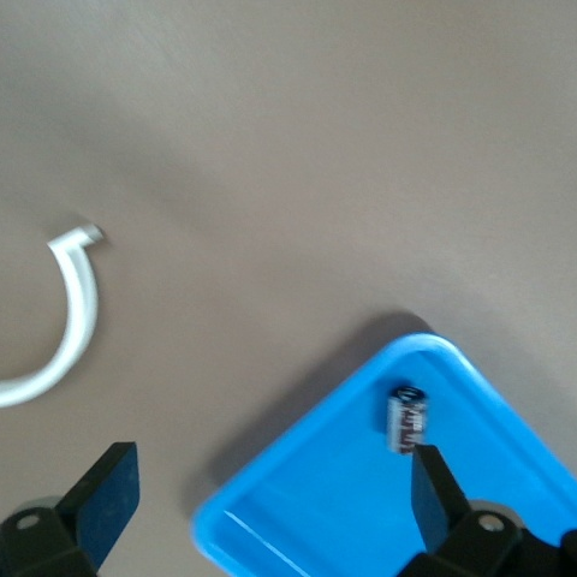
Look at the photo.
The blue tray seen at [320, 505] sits 27cm from the gripper's fingertips.
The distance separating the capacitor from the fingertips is 21cm.
